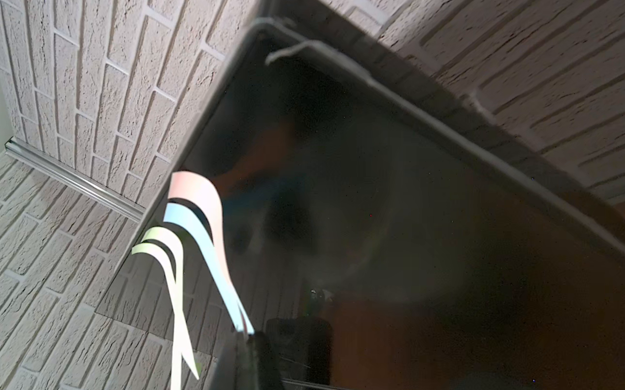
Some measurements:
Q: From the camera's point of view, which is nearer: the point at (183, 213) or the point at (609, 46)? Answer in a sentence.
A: Of the point at (609, 46) and the point at (183, 213), the one nearer the lens is the point at (183, 213).
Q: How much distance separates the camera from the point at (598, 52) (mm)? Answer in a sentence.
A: In this image, the depth of the point at (598, 52) is roughly 383 mm.
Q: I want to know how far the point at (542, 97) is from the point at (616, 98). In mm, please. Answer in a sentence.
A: The distance separating the point at (542, 97) and the point at (616, 98) is roughly 63 mm.
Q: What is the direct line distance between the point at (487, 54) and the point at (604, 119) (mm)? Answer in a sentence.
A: The distance from the point at (487, 54) to the point at (604, 119) is 154 mm.
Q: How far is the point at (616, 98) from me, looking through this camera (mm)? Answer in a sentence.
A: The scene depth at the point at (616, 98) is 419 mm.
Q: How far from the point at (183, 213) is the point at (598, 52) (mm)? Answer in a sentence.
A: Measured in 3D, the distance from the point at (598, 52) to the point at (183, 213) is 448 mm.
